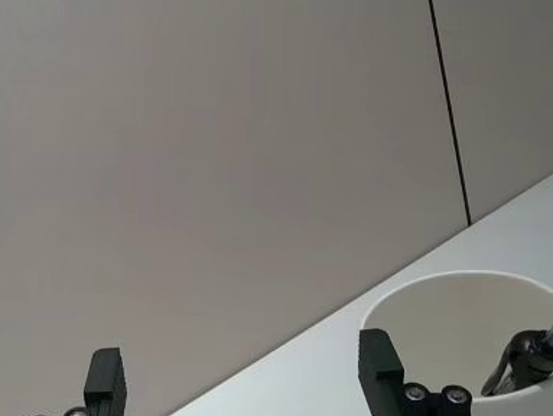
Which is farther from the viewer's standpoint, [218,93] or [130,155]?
[218,93]

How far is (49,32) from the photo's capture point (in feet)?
1.059

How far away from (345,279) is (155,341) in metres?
0.173

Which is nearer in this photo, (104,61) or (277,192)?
(104,61)

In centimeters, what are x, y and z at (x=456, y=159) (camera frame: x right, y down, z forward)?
(16.5, -4.6, 54.2)

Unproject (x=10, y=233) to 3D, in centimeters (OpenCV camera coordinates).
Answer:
(-16.2, 1.6, 33.3)

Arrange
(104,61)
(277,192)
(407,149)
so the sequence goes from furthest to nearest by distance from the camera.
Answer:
(407,149) > (277,192) > (104,61)

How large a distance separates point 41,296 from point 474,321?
0.827ft

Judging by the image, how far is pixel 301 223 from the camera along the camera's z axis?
0.456 meters

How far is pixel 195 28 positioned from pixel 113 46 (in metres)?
0.060

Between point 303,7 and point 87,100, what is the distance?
0.177m

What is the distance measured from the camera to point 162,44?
0.364 m

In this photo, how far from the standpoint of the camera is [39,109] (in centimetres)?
32.8

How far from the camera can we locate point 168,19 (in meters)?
0.362

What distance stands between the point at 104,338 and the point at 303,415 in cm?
14.3

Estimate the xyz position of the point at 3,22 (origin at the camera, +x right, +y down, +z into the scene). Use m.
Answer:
(-0.157, -0.107, 0.308)

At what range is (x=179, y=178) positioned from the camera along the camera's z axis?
1.277ft

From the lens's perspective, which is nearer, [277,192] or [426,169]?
[277,192]

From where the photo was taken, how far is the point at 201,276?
0.414m

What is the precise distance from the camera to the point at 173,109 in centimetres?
37.7

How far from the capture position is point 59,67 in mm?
330

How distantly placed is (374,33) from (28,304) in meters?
0.329

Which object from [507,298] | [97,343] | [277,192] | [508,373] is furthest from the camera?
[277,192]
